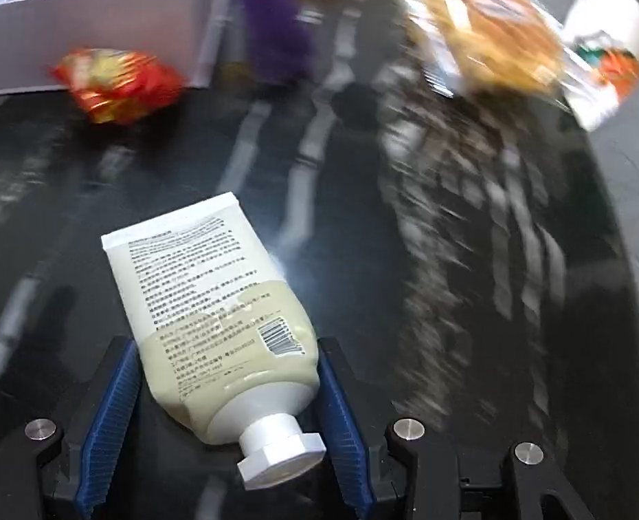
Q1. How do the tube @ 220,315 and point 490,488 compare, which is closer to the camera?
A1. Point 490,488, it seems.

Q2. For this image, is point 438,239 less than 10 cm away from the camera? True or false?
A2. false

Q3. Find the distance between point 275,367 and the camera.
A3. Point 275,367 sits about 10.0 cm away.

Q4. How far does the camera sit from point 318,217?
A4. Looks like 16.5 cm.

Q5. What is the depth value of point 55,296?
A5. Its depth is about 12.7 cm.

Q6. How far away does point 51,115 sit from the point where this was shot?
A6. Approximately 17.5 cm.

